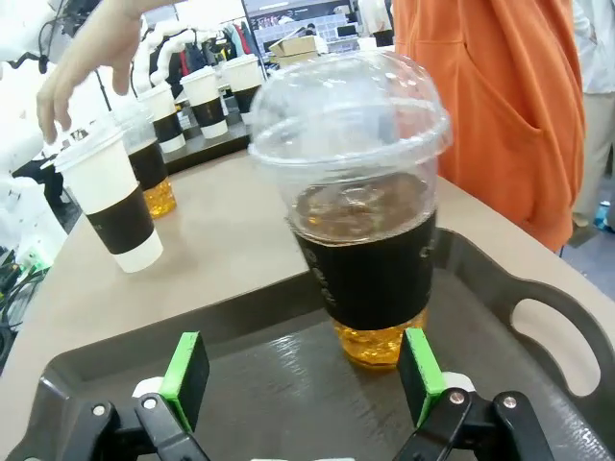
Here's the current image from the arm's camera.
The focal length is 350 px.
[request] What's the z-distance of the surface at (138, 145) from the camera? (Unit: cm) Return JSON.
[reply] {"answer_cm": 43.9}
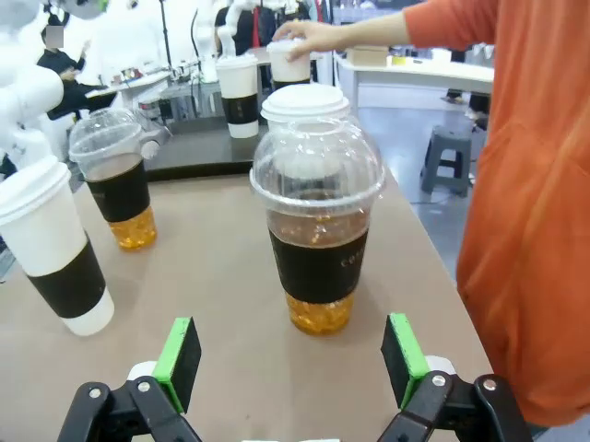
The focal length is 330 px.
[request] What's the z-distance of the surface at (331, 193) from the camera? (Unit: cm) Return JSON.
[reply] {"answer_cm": 19.2}
